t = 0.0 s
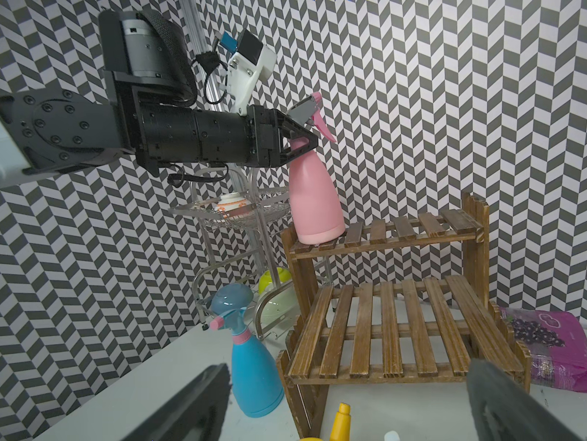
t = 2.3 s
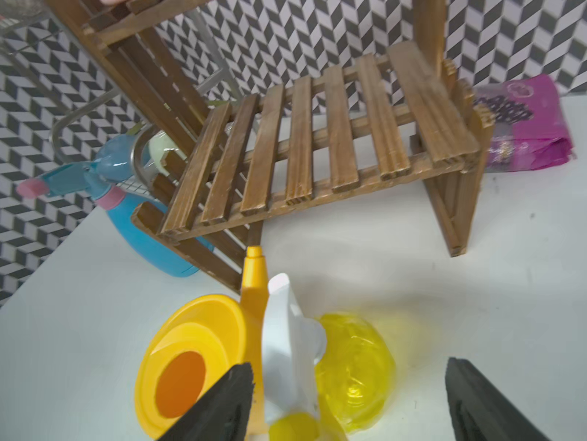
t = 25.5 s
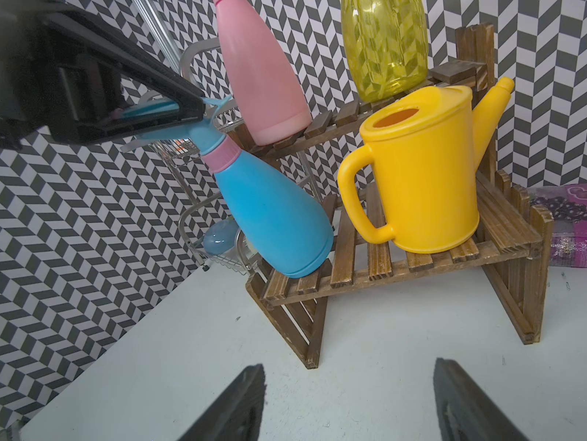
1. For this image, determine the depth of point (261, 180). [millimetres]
240 millimetres
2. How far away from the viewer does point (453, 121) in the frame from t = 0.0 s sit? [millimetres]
454 millimetres
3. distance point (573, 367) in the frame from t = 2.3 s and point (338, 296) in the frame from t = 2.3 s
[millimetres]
225 millimetres
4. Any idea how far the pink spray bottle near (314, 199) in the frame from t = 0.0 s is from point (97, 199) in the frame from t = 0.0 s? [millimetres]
574 millimetres
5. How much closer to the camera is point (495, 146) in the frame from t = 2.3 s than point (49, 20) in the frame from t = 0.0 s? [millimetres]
332 millimetres
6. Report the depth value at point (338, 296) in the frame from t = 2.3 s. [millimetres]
297 millimetres
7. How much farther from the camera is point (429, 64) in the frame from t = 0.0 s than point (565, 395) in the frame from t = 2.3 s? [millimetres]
283 millimetres
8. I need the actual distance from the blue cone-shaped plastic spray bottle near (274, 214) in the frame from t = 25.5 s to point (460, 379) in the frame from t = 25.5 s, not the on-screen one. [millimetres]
198 millimetres
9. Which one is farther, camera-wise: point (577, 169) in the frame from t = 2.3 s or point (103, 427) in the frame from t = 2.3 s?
point (103, 427) in the frame from t = 2.3 s
